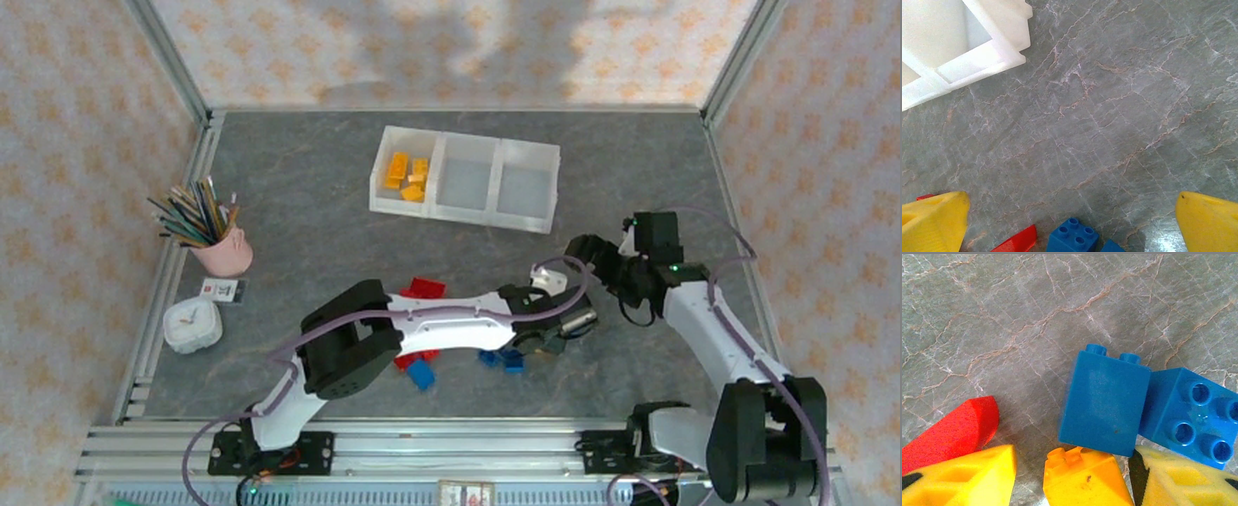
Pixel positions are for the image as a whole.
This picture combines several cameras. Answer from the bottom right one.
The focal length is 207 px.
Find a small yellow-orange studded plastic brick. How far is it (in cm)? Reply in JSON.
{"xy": [1086, 477], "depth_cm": 8.1}
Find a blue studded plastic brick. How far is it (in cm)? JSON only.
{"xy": [1104, 406], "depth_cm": 8.4}
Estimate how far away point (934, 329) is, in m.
0.11
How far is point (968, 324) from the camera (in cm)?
11.2
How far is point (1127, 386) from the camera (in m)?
0.09
